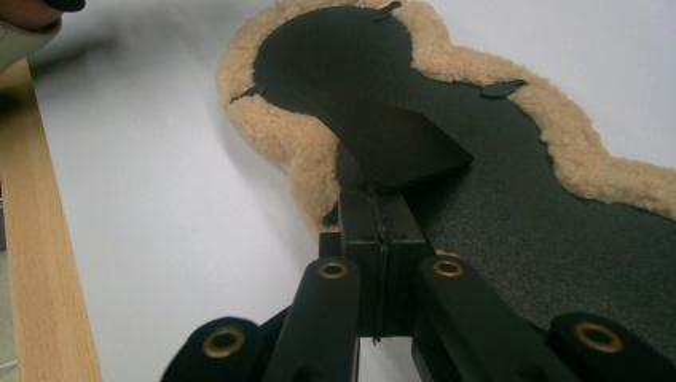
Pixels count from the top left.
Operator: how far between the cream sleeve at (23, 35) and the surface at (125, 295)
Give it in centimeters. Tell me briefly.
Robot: Approximately 20.0 centimetres.
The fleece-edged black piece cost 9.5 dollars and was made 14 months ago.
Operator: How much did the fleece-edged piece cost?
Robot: It cost 9.5 dollars.
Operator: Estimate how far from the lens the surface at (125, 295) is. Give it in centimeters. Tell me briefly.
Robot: Somewhere near 16.7 centimetres.
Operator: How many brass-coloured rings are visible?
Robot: There are four brass-coloured rings.
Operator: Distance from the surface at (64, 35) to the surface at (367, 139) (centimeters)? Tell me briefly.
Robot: It comes to 31.0 centimetres.
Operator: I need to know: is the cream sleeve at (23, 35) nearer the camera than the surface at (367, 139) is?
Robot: no
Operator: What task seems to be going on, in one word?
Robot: Grasping
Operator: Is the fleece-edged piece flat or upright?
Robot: It is lying flat on the white surface.
